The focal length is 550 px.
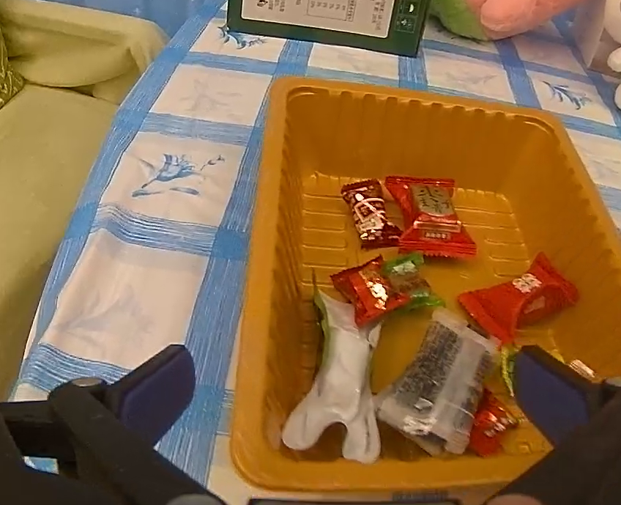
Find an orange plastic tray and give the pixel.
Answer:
(289, 211)

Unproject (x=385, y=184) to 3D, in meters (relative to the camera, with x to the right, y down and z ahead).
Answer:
(0.051, -0.047, 0.373)

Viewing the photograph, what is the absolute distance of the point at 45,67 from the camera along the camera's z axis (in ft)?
3.335

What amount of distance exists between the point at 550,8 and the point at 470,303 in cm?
42.8

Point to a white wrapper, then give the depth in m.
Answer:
(339, 380), 0.256 m

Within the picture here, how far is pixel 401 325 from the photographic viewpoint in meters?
0.312

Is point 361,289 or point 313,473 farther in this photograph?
point 361,289

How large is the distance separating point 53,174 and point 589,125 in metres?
0.818

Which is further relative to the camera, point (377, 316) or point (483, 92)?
point (483, 92)

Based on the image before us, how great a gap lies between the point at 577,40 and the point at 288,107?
488 millimetres

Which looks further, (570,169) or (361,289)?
(570,169)

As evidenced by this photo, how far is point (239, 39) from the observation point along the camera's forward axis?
0.528 meters

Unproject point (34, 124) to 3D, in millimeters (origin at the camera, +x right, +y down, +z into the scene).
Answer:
(-541, -239, 947)

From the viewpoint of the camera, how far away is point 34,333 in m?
0.286

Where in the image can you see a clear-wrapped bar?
(434,380)

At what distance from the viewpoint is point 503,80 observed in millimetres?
530

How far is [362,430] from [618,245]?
188mm

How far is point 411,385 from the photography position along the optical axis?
25.3 centimetres

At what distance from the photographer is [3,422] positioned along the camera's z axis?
79mm

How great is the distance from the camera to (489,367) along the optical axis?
28.0 cm
